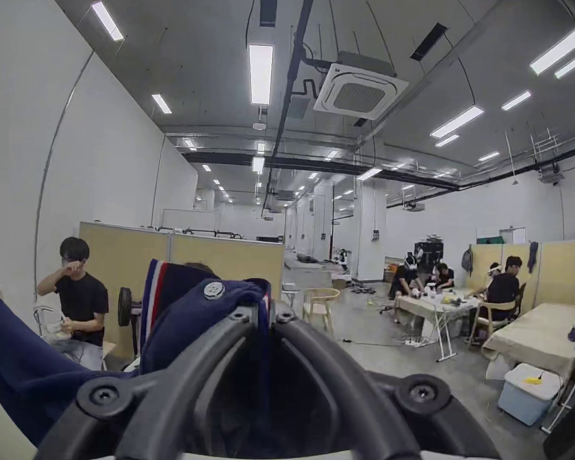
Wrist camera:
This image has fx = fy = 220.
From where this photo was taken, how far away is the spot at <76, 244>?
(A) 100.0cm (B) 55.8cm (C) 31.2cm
A
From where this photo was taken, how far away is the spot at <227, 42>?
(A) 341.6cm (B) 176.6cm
A
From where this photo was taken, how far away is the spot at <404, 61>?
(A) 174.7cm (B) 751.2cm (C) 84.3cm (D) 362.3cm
D
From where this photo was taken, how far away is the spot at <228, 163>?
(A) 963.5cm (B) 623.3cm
B
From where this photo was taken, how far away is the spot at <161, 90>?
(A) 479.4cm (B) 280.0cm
A
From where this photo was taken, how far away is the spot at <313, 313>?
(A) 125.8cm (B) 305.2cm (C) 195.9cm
B
